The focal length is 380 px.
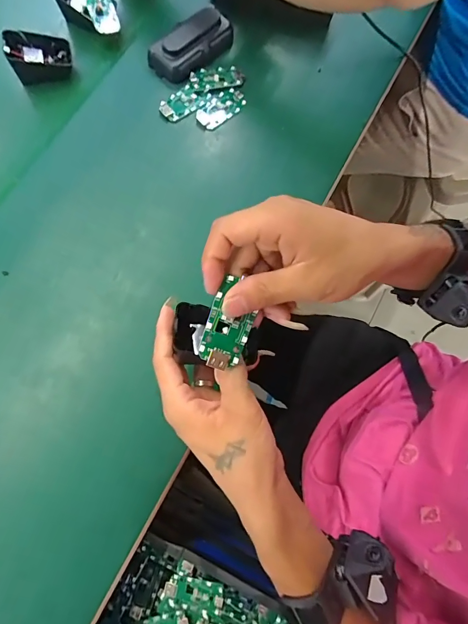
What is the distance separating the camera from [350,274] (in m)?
0.241

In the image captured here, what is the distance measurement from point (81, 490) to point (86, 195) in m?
0.294

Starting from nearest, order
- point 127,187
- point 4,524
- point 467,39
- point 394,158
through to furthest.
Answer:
point 4,524 → point 127,187 → point 467,39 → point 394,158

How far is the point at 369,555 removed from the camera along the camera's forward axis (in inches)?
10.14

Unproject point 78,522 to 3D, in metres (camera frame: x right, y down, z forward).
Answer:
(-0.143, 0.194, 0.338)

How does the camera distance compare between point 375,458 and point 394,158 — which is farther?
point 394,158

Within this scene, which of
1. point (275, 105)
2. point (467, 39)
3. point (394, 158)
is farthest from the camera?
point (394, 158)

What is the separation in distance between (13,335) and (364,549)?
0.357m

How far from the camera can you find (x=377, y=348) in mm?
540

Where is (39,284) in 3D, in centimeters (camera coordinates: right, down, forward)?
(-19.7, -2.8, 37.8)

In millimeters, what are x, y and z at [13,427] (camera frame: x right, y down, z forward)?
(-209, 110, 349)

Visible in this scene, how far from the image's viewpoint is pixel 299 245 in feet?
0.766

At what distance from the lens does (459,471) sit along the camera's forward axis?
348 millimetres

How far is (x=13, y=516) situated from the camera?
0.330m

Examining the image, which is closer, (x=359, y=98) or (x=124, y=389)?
(x=124, y=389)

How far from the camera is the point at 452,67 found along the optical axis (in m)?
0.587

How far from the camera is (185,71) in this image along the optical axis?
44.9 cm

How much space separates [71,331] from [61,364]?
33 millimetres

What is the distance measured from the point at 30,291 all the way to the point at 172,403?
0.712 feet

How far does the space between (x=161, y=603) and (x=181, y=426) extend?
0.932 feet

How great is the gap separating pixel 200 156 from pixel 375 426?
0.373 meters

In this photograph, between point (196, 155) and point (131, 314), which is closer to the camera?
point (131, 314)

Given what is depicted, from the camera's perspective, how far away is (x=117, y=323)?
0.376m
